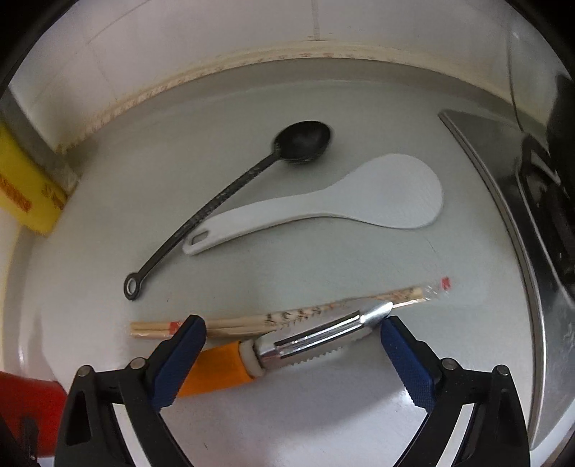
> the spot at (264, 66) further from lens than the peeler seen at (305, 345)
yes
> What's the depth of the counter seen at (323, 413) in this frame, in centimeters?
9.7 centimeters
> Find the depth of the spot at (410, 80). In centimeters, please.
20.0 centimeters
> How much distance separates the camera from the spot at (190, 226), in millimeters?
140 millimeters
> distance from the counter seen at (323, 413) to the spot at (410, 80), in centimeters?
36.9 centimeters
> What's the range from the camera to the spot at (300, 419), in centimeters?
9.6 centimeters
